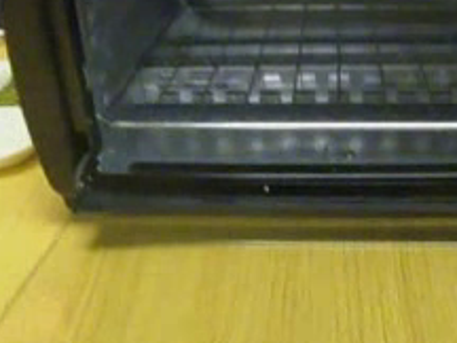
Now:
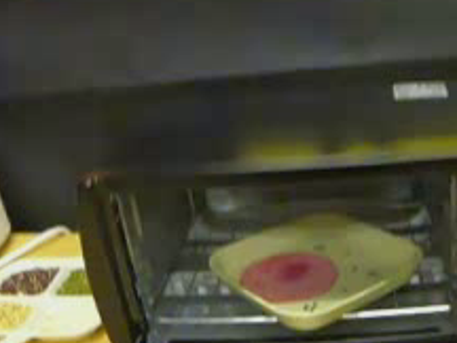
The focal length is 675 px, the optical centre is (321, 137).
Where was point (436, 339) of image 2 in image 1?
out of view
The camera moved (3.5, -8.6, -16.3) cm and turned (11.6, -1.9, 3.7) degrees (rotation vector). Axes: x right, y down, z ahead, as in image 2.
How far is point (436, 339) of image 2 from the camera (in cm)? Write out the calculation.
Same point in image 1: out of view, so can't triangulate
Estimated depth ≈ 46.5 cm
